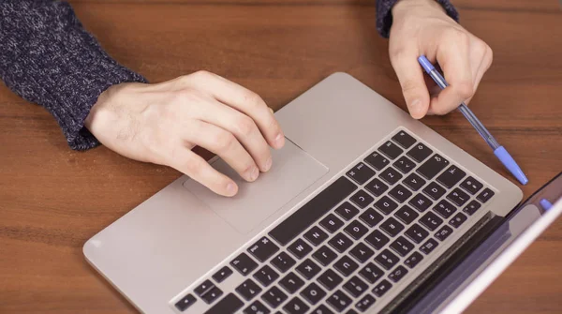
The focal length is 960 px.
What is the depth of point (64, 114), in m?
0.864
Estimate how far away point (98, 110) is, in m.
0.873
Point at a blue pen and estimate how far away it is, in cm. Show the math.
Pixel: (478, 125)
Endpoints: (420, 56), (526, 183)
Apparent size = √((526 − 420)² + (183 − 56)²) = 165 px
True size ≈ 14.9 cm
Depth = focal length × true size ÷ apparent size = 960 × 14.9 ÷ 165 = 86.7 cm
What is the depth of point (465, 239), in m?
0.802
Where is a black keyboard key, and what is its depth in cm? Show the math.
Pixel: (312, 211)
Endpoints: (274, 239), (350, 181)
Apparent size = √((350 − 274)² + (239 − 181)²) = 96 px
True size ≈ 8.1 cm
Depth = focal length × true size ÷ apparent size = 960 × 8.1 ÷ 96 = 81.0 cm
